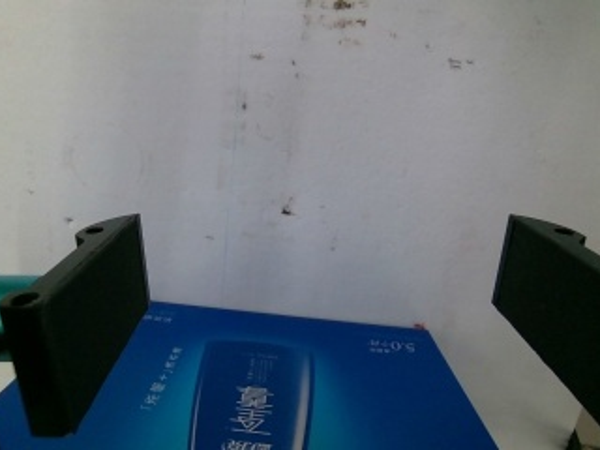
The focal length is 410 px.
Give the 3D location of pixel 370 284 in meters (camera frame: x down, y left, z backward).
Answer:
(0.044, -0.052, -0.307)

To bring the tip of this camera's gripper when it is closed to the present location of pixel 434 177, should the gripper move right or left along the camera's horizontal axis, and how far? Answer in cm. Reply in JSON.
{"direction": "right", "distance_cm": 8.7}

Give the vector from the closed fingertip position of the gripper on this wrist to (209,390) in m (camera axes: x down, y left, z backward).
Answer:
(0.081, 0.054, -0.102)

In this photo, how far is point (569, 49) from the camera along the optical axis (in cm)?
26.6

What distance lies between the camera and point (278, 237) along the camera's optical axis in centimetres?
29.5

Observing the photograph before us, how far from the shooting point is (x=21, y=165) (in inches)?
10.84

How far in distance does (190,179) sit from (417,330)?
202 mm

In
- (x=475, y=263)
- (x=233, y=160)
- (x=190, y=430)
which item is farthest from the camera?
(x=475, y=263)

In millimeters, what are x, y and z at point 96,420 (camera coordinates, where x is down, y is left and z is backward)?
(92, 96, -186)

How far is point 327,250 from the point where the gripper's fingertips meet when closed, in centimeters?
18.6

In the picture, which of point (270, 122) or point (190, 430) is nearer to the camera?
point (190, 430)

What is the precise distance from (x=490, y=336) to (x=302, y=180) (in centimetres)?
19.3

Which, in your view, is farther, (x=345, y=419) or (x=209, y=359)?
(x=209, y=359)

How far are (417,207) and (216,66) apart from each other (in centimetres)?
16.7

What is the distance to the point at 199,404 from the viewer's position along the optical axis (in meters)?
0.206

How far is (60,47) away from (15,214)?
0.122 m

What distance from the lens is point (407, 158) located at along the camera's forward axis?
28.2 cm

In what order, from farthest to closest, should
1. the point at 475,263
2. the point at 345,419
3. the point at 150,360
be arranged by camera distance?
the point at 475,263 > the point at 150,360 > the point at 345,419

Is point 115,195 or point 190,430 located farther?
point 115,195

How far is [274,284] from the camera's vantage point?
1.000 feet

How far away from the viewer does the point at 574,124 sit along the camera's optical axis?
27.9 cm

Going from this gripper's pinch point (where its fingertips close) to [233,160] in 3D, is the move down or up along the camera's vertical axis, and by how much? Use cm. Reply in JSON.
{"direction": "up", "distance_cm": 5.2}

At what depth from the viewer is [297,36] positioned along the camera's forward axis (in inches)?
10.16

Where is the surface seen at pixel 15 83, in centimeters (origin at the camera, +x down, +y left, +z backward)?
(-9.4, 18.8, -26.0)

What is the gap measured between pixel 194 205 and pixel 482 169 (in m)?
0.203

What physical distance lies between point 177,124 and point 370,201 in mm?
143

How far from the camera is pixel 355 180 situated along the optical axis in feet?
0.937
